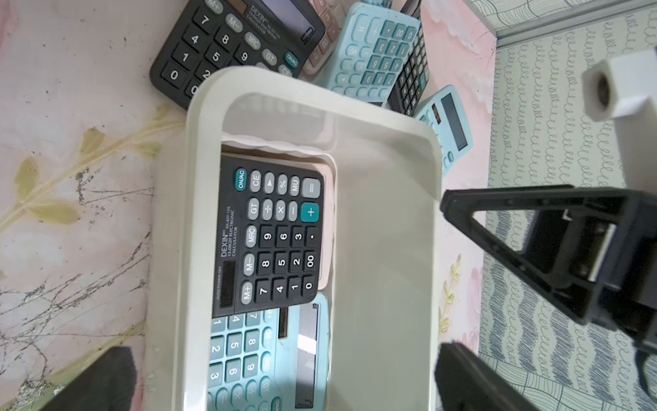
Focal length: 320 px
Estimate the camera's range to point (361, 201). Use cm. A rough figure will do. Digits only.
32
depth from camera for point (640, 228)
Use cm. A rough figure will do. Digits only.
17
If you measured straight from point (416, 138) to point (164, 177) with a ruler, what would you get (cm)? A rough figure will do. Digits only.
20
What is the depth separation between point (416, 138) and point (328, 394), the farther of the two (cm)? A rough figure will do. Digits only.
9
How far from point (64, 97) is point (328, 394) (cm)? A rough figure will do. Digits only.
34
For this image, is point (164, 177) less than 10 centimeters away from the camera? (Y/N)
N
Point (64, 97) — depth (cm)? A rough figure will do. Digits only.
20
